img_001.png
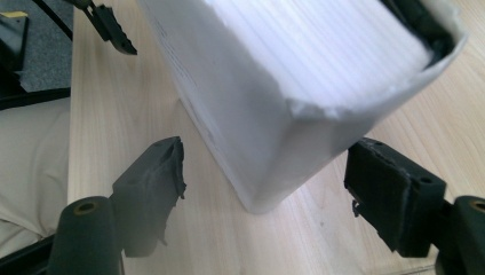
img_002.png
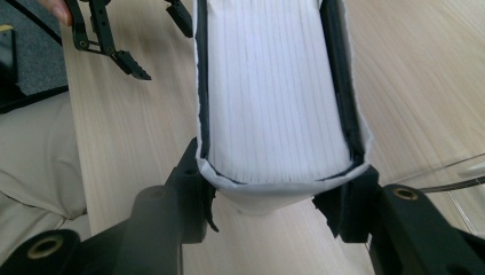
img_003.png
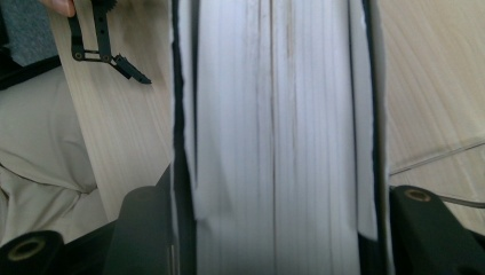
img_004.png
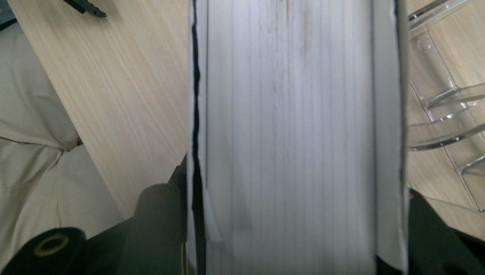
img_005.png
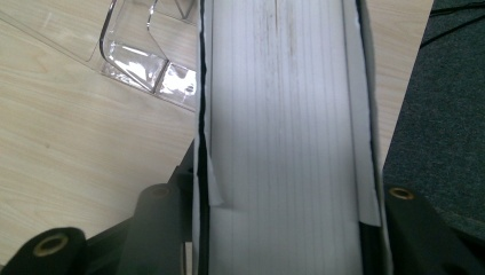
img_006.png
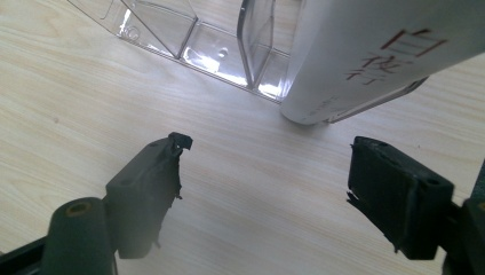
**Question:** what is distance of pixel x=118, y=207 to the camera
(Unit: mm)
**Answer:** 66 millimetres

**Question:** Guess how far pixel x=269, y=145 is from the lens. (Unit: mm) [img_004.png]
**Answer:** 67 millimetres

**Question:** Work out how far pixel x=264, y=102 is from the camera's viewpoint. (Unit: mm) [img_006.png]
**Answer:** 237 millimetres

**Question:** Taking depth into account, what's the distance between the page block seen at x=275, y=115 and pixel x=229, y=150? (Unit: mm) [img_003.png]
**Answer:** 16 millimetres

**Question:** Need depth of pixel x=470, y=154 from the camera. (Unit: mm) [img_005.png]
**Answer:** 940 millimetres

